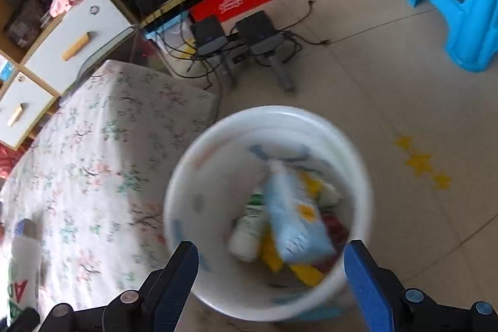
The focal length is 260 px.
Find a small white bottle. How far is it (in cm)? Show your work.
Position in the image: (247, 231)
Opposite edges: (240, 259), (263, 195)
Apparent size = √((263 − 240)² + (259 − 195)²) = 68 px
Actual size ≈ 8.6 cm
Depth = focal length × actual size / apparent size = 260 × 8.6 / 68 = 32.9 cm
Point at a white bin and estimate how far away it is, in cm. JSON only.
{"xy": [186, 185], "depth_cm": 25.5}
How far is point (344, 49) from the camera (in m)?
0.626
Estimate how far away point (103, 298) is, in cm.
21.0
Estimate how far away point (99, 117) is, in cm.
30.5
